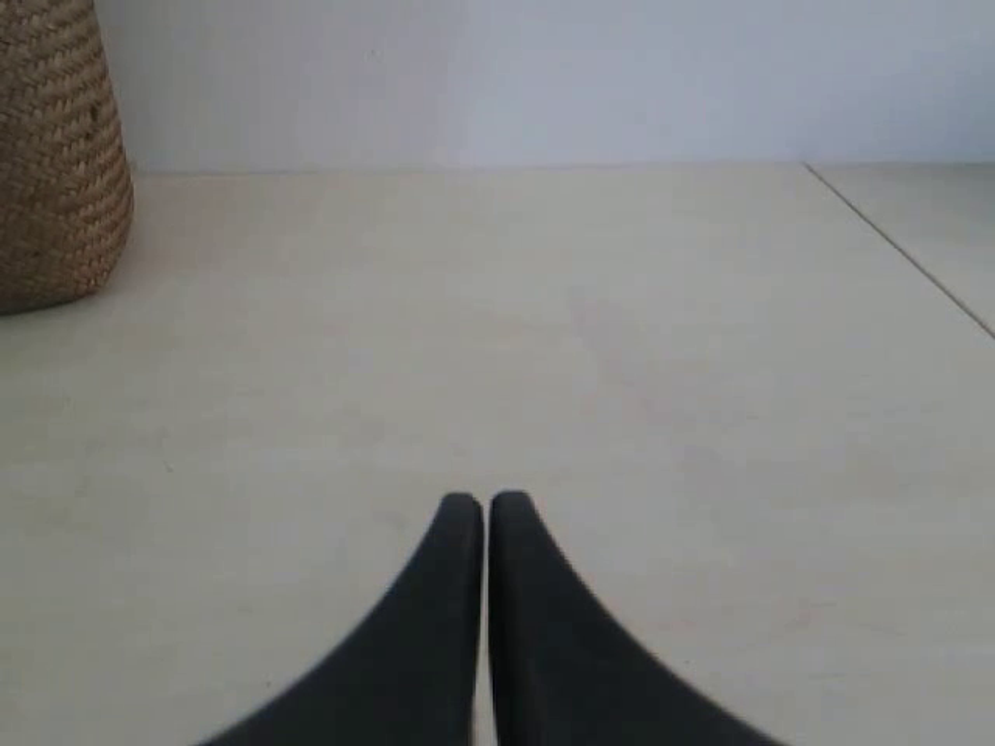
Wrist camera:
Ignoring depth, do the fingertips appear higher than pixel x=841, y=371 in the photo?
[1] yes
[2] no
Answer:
[2]
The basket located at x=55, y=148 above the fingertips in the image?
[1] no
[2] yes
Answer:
[2]
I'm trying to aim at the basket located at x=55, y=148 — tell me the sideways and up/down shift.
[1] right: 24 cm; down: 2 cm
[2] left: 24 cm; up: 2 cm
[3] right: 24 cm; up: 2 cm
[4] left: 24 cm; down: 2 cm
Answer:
[2]
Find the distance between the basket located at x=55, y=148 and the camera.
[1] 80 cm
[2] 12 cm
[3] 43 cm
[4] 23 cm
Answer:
[3]
